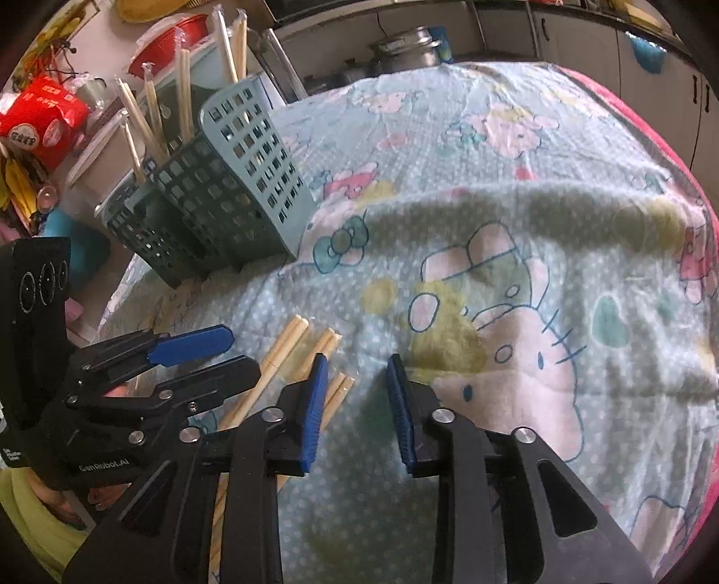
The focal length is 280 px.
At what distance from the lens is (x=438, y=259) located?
0.465ft

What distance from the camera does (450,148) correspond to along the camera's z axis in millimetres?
195

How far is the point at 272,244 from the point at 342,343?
93 millimetres

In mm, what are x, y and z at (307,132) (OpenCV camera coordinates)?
(-70, -230, 337)

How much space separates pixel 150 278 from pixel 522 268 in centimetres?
37.1

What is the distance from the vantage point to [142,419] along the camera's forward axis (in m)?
0.078

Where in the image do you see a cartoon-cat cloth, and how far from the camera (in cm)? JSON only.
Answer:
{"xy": [516, 224], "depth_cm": 12.5}

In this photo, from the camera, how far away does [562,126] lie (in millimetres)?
167

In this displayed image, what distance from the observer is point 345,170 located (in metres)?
0.230

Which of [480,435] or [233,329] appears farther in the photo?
[233,329]

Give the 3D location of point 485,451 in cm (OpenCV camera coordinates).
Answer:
(3.7, 4.5, 6.4)

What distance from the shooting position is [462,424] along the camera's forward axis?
7.2 cm

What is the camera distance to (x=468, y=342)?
0.110m

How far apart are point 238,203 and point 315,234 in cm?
5.6

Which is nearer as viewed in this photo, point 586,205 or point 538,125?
point 586,205

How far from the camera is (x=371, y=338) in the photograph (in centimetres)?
13.2

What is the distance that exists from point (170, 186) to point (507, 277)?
20.6 cm

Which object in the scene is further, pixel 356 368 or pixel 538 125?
pixel 538 125
